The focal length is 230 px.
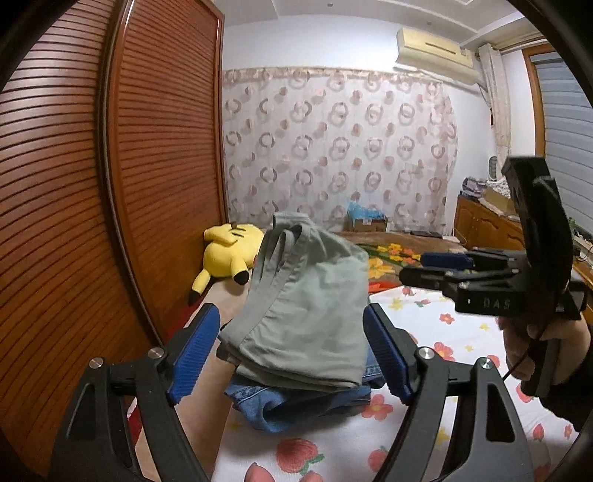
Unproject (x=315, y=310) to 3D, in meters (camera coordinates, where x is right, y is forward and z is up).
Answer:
(0.026, 0.225, -0.061)

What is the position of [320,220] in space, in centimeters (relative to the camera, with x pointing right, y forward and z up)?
(28.1, 213.3, 28.7)

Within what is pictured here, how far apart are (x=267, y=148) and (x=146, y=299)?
5.667 feet

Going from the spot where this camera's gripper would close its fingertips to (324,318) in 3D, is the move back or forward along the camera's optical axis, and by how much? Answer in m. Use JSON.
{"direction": "forward", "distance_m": 0.084}

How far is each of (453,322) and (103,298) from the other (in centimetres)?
76.6

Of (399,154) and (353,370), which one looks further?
(399,154)

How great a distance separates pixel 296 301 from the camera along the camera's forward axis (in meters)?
0.239

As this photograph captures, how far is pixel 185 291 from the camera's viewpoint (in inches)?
32.03

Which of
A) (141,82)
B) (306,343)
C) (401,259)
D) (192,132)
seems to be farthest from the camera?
(401,259)

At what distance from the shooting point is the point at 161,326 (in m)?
0.630

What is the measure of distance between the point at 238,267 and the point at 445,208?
2.058 m

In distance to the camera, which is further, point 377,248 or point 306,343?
point 377,248

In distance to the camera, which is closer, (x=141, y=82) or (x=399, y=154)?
(x=141, y=82)

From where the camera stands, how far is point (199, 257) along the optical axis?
36.75 inches

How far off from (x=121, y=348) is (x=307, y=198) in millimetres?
1882

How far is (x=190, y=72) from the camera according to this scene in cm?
63.8

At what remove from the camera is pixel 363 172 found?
1.911 m

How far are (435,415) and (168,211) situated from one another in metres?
0.811

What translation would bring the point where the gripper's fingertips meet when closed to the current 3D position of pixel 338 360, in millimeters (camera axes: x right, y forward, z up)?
(39, 37, -54)

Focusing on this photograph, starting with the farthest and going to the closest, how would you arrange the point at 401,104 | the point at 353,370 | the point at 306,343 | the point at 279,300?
the point at 401,104 → the point at 279,300 → the point at 306,343 → the point at 353,370

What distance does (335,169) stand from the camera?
1.929 metres

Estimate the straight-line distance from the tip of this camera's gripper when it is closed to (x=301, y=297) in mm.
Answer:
116

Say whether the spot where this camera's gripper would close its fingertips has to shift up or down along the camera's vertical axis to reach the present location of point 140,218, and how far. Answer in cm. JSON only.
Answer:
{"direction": "up", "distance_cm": 12.5}

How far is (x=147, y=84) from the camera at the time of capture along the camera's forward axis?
0.440 metres

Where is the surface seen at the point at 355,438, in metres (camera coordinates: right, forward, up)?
(0.073, 0.185, -0.210)

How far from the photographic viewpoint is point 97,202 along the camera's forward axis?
15.22 inches

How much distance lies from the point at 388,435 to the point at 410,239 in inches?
54.98
